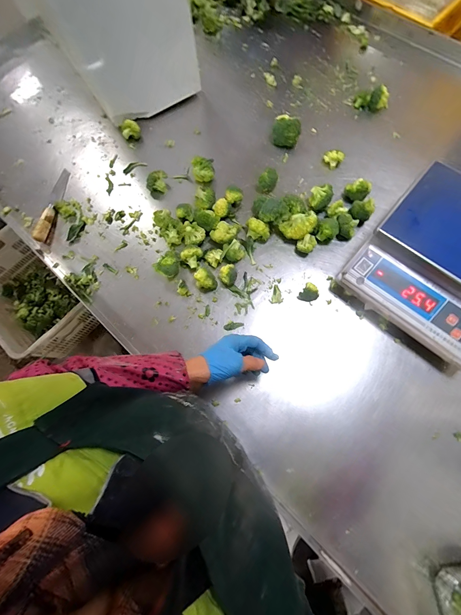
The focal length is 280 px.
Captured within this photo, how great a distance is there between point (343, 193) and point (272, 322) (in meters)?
0.351

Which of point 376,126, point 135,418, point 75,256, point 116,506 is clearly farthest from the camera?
point 376,126

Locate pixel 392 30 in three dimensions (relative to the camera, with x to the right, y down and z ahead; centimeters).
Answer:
(45.3, -77.4, 79.8)

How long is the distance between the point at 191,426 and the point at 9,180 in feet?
2.503

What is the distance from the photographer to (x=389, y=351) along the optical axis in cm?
54.6

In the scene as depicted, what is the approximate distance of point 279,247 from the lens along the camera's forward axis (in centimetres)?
63.0

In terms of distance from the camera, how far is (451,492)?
19.38 inches

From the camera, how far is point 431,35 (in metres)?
0.780

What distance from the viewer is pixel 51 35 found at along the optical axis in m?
0.795

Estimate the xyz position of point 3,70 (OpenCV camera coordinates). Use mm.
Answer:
(-622, -650, 782)

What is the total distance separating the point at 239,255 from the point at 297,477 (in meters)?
0.431

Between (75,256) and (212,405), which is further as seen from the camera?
(75,256)

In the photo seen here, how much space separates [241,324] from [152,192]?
38.7 centimetres

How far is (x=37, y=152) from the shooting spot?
70.1 centimetres

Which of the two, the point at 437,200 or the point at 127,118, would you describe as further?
the point at 127,118

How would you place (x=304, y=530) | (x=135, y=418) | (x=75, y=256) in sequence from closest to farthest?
1. (x=135, y=418)
2. (x=304, y=530)
3. (x=75, y=256)

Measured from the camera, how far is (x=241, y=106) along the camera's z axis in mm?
759

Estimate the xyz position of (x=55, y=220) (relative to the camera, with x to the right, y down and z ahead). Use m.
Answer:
(-0.402, -0.199, 0.654)

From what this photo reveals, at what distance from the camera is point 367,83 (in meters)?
0.754

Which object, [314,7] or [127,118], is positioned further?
[314,7]

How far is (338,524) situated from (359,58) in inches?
43.31

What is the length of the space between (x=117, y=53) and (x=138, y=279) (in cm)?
47.8

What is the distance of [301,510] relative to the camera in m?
0.486
